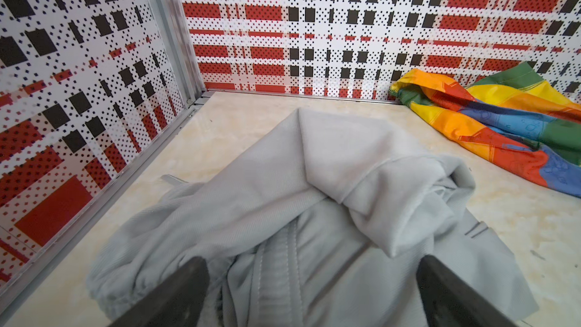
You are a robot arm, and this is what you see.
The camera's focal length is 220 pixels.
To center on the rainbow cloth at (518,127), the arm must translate right.
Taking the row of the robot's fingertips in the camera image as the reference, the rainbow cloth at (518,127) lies above it.
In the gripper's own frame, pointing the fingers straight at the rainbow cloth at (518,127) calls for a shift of 32.6 cm to the right and 4.3 cm down.
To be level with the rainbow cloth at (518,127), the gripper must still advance 24.8 cm.
